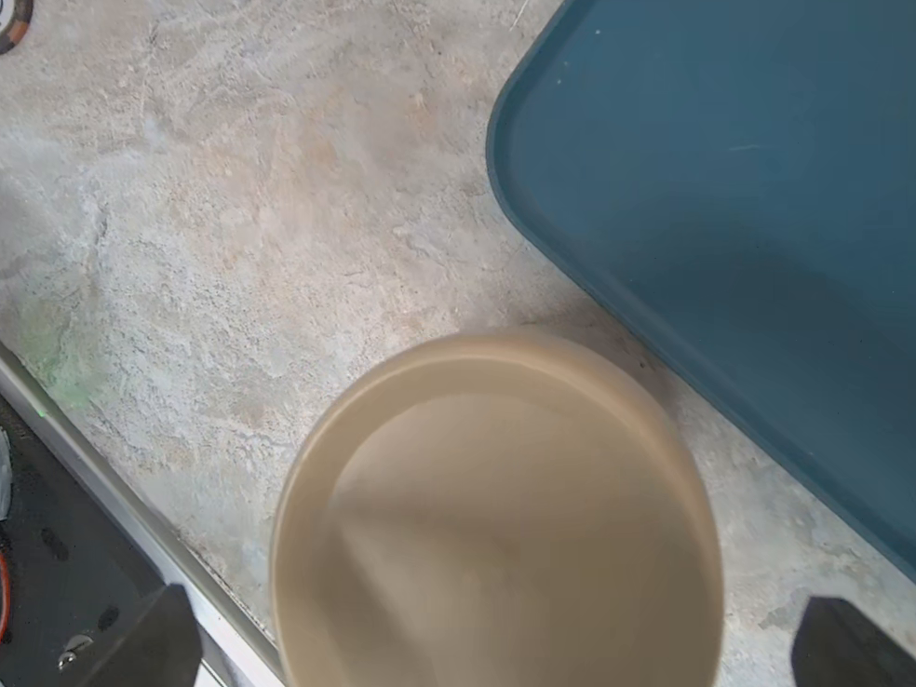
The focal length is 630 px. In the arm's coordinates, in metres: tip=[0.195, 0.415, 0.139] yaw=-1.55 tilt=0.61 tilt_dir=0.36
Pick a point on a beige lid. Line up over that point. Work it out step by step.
Beige lid: at (498, 599)
Going straight down, the gripper lands at: (514, 589)
Offset right in the image ≈ -0.003 m
Offset up in the image ≈ -0.002 m
Image right, in the arm's axes = (cos(yaw), sin(yaw)) = (cos(-1.55), sin(-1.55)) = (0.021, -1.000)
Image up, in the arm's axes = (-sin(yaw), cos(yaw)) = (1.000, 0.021)
Move = offset right · image right + offset up · image up = -0.003 · (0.021, -1.000) + (-0.002) · (1.000, 0.021) = (-0.002, 0.003) m
New position = tip + move = (0.195, 0.415) + (-0.002, 0.003) = (0.193, 0.418) m
Distance to move = √((-0.002)² + 0.003²) = 0.004 m
Lined up already (within 0.02 m)? 0.004 < 0.02, so yes
